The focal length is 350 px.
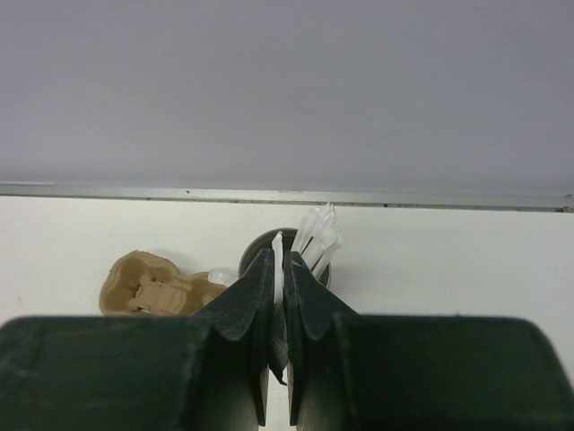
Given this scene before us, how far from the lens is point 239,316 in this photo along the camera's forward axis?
8.0cm

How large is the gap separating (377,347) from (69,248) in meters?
0.677

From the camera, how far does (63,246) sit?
0.596 metres

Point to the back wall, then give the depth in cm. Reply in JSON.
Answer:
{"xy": [287, 90], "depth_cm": 42.9}

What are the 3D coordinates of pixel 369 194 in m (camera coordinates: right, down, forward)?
(0.147, -0.035, 0.618)

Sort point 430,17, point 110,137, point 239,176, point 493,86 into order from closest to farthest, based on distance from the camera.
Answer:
point 430,17 → point 493,86 → point 110,137 → point 239,176

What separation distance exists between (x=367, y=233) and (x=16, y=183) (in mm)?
663

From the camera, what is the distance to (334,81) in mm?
413

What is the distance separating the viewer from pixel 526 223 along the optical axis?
562 millimetres

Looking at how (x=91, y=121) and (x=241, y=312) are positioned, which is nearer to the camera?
(x=241, y=312)

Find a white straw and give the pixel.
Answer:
(277, 242)

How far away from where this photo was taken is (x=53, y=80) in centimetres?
43.8

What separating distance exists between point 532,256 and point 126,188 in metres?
0.695

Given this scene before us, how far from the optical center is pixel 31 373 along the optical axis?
3.0 centimetres

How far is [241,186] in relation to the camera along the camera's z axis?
64.1 centimetres

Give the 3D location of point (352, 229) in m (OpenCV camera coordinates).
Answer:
(0.109, 0.025, 0.576)

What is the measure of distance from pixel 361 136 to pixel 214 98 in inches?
8.17

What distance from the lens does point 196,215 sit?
1.993 ft
